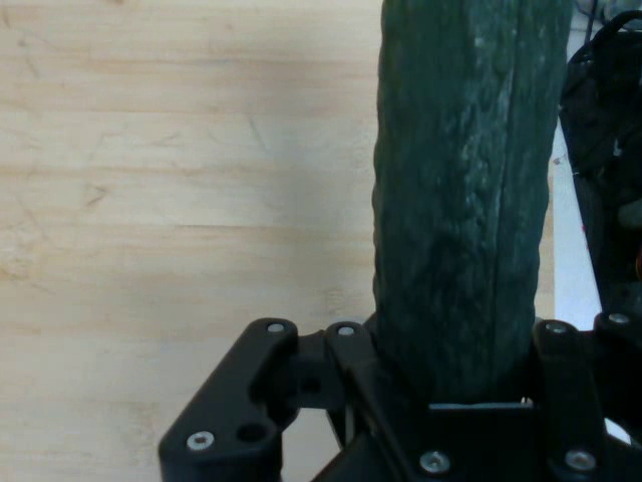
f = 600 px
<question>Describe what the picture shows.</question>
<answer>A black robotic gripper holds a dark green cucumber above a light wooden surface, with dark clutter at the right edge.</answer>
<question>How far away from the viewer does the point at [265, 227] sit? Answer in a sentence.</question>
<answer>The depth is 249 millimeters.</answer>
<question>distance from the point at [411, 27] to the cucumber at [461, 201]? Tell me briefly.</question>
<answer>Best guess: 34 millimeters.</answer>
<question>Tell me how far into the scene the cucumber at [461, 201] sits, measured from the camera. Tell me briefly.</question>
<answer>116 millimeters, roughly.</answer>
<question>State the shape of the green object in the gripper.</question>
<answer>long and cylindrical</answer>
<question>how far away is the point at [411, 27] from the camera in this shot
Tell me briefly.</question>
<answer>Somewhere near 113 millimeters.</answer>
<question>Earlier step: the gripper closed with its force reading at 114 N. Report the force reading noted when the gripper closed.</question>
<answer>114 N</answer>
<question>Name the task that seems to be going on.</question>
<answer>gripping a cucumber</answer>
